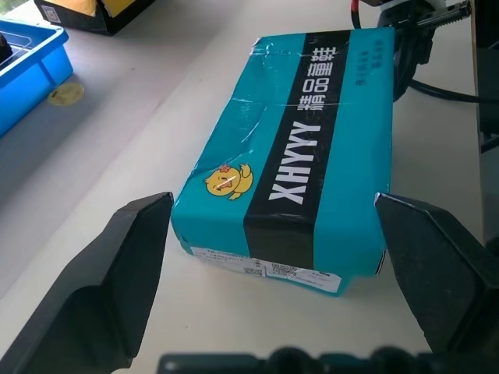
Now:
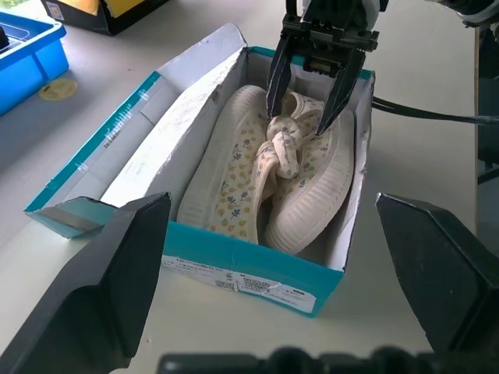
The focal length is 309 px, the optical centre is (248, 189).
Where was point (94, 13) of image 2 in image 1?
[92, 14]
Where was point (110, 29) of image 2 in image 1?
[108, 30]
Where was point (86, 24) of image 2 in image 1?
[83, 26]
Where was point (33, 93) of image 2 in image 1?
[42, 100]
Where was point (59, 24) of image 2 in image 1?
[61, 29]
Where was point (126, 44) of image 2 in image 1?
[125, 43]
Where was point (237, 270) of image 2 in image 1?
[264, 257]
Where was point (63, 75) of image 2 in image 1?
[68, 79]
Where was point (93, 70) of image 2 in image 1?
[97, 72]
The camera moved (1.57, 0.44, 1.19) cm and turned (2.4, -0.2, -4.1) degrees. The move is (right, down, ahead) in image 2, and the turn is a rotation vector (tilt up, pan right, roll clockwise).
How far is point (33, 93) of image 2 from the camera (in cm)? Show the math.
Same point in image 1: (42, 100)
Lens distortion: small
Corrected for the turn = (42, 100) rotated by (-2.4, 0.2, 4.1) degrees = (52, 100)
Parallax in x = 52 − 33 = 19 px
Pixels from centre = 52 − 248 = -196 px
Depth = (focal length × move right − pixels from centre × move ahead) / parallax = (309 × 1.57 − (-196) × 1.19) / 19 = (485.13 − (-233.24)) / 19 = 718.37 / 19 = 37.8 cm
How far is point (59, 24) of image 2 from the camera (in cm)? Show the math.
Same point in image 1: (61, 29)
Lens distortion: small
Corrected for the turn = (61, 29) rotated by (-2.4, 0.2, 4.1) degrees = (78, 33)
Parallax in x = 78 − 59 = 19 px
Pixels from centre = 78 − 248 = -170 px
Depth = (focal length × move right − pixels from centre × move ahead) / parallax = (309 × 1.57 − (-170) × 1.19) / 19 = (485.13 − (-202.3)) / 19 = 687.43 / 19 = 36.2 cm
